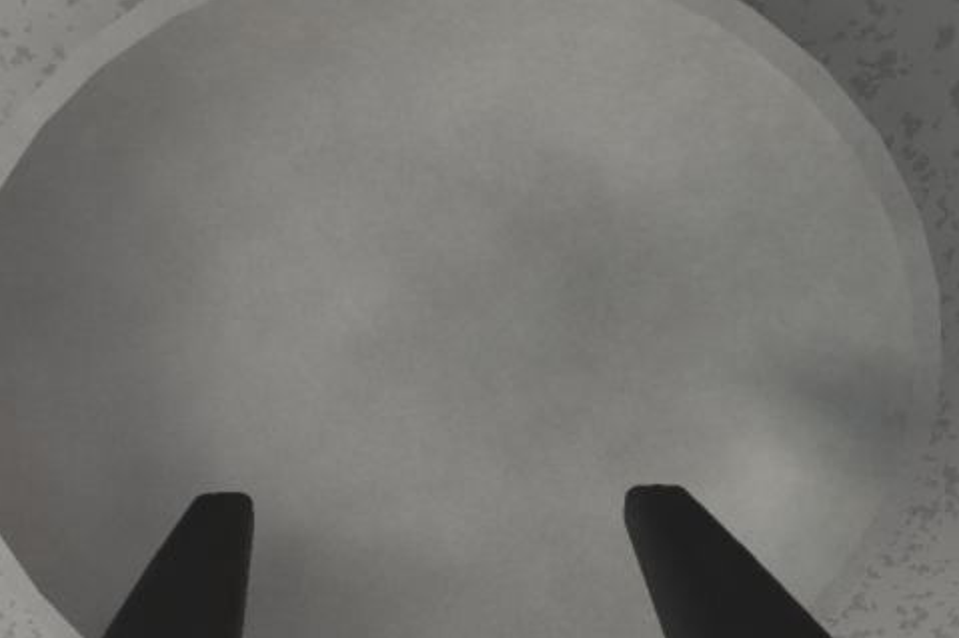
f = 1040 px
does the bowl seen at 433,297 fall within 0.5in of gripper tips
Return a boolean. False
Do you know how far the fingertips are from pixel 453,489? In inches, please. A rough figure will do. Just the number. 1
